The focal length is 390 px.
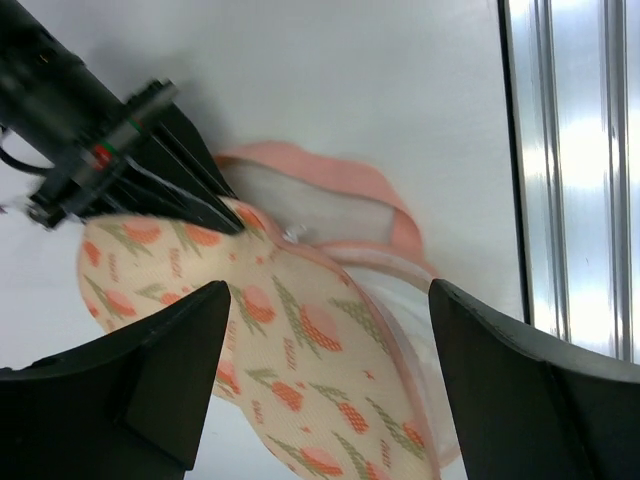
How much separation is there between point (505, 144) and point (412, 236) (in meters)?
0.076

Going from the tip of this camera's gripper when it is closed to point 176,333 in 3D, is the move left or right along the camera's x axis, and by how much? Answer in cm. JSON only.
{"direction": "left", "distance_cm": 4.0}

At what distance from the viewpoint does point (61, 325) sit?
42.0 cm

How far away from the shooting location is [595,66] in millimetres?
194

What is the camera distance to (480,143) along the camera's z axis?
0.732 feet

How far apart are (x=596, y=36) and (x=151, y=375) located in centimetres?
24.1

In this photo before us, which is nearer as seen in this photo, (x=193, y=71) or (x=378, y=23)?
(x=378, y=23)

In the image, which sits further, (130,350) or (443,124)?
(443,124)

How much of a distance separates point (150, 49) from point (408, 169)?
0.691 feet

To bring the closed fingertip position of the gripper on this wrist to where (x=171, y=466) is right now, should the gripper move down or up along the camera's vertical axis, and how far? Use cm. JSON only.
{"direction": "down", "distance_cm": 3.9}

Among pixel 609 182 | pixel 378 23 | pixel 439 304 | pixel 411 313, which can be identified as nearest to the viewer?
pixel 439 304

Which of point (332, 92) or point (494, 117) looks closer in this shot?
point (494, 117)

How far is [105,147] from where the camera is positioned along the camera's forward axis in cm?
20.7

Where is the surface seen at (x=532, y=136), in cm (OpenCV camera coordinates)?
(11.4, -5.7, 21.2)

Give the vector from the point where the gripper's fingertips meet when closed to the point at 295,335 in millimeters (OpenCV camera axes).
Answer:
(-18, 34, 70)

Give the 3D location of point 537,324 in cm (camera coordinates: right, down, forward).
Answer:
(13.0, 5.1, 23.6)

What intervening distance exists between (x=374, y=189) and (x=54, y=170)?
192 millimetres

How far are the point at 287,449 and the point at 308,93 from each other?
230 mm

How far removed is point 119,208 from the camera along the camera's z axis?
25.9 cm

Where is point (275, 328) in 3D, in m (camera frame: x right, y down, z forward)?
(-0.029, 0.051, 0.226)

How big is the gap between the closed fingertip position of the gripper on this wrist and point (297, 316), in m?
0.073

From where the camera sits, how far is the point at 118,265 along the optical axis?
28.5 centimetres

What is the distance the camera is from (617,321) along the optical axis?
21.9 centimetres

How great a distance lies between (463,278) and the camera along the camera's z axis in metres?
0.247

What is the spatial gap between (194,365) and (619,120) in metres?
0.227

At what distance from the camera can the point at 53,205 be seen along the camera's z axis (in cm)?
24.7

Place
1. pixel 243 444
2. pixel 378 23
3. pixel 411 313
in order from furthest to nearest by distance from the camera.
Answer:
1. pixel 243 444
2. pixel 411 313
3. pixel 378 23
